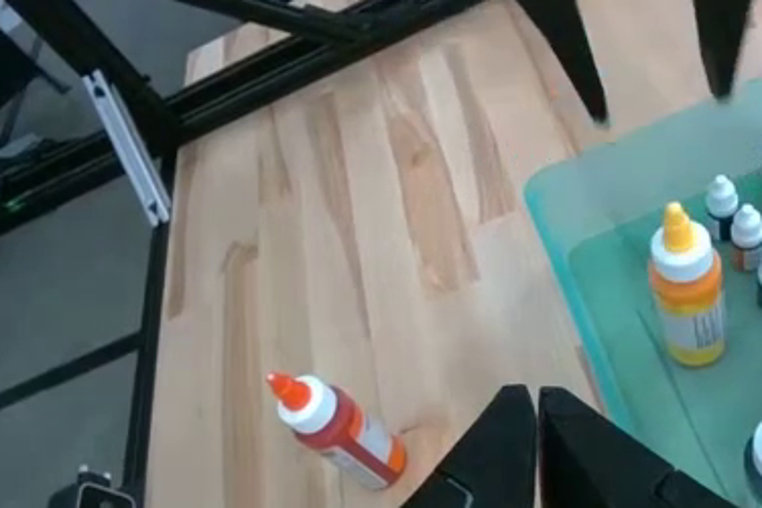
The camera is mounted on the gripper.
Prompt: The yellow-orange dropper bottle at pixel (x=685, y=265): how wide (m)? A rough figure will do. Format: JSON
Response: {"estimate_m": 0.03}

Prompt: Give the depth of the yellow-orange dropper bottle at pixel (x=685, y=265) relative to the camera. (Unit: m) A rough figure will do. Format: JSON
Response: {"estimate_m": 0.31}

